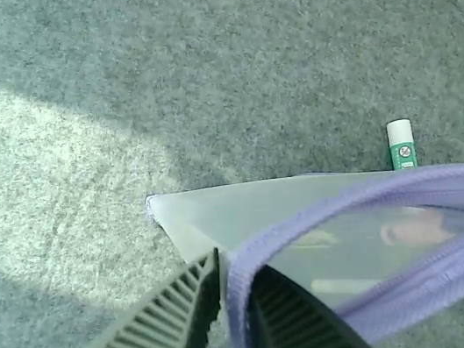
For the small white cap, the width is 20 mm.
